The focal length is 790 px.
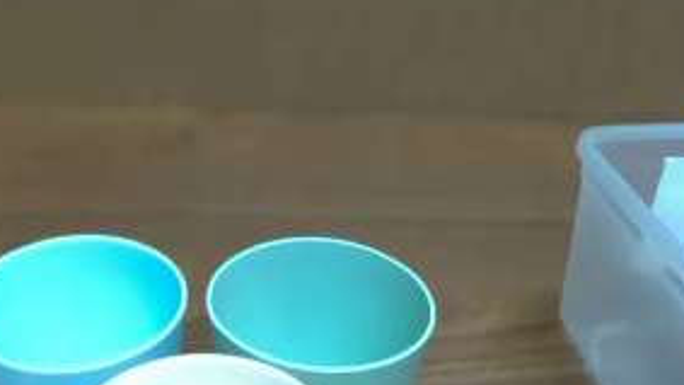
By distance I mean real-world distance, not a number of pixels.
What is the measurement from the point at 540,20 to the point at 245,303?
39.5cm

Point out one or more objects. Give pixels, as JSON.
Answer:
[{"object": "clear rectangular plastic container", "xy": [617, 296]}]

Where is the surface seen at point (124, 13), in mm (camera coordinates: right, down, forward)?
(-160, -131, 567)

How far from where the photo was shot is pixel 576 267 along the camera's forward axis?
388mm

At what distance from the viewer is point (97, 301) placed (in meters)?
0.293

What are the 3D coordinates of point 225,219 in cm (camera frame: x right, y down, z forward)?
(-7.1, 1.6, 47.1)

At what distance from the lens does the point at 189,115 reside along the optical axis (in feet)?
1.962

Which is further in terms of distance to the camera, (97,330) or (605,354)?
(605,354)

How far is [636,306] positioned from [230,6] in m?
0.363

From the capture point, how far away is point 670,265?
292 millimetres

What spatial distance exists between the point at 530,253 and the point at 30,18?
0.388m

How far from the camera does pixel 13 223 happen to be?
1.471 ft

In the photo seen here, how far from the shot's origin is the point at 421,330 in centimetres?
26.7

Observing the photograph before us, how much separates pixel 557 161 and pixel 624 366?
0.247 meters

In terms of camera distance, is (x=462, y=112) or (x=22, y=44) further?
(x=462, y=112)

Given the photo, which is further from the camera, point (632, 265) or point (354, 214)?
point (354, 214)

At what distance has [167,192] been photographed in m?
0.495

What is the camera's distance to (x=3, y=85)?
58.7 centimetres
